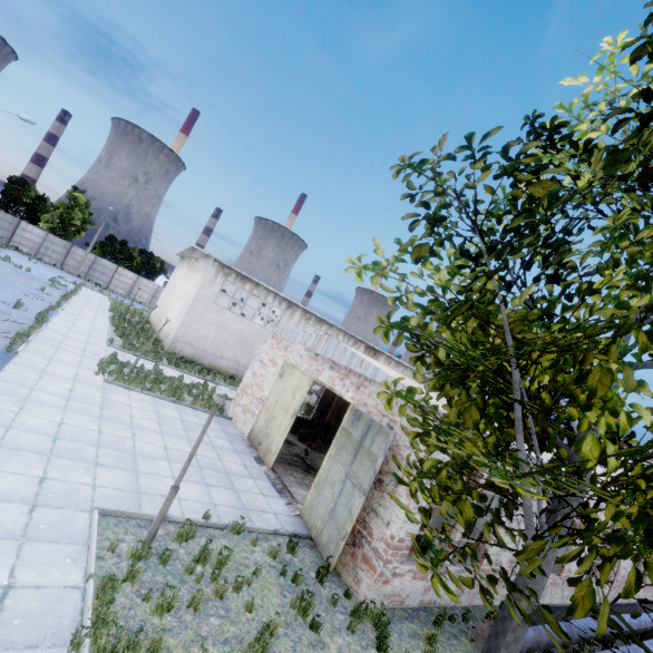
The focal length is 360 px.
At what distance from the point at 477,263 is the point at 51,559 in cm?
814

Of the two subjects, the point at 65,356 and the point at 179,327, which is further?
the point at 179,327

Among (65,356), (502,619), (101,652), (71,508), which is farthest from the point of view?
(65,356)

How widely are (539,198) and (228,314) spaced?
83.5ft

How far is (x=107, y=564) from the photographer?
6.36m

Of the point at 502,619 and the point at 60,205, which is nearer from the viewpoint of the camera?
the point at 502,619

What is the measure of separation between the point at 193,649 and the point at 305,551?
14.8 feet

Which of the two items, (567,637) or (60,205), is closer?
(567,637)

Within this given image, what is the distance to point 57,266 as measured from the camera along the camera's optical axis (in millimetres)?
48974

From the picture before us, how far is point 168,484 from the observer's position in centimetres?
980

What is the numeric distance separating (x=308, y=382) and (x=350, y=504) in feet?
18.4

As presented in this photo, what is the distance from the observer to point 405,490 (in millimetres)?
8884

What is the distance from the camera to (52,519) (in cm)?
679

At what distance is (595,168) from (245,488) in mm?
12299

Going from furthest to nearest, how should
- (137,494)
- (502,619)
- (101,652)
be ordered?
1. (137,494)
2. (101,652)
3. (502,619)

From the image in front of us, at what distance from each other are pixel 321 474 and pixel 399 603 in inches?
154

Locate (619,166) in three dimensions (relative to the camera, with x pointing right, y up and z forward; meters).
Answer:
(1.43, 0.78, 1.72)

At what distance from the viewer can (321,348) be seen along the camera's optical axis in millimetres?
14154

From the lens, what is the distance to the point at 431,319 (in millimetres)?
2622

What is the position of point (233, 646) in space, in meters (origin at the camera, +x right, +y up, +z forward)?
(-1.54, -5.33, 5.89)

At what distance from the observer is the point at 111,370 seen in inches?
637

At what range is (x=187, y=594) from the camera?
6507mm

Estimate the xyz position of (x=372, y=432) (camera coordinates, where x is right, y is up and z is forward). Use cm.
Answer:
(132, -302, 1003)
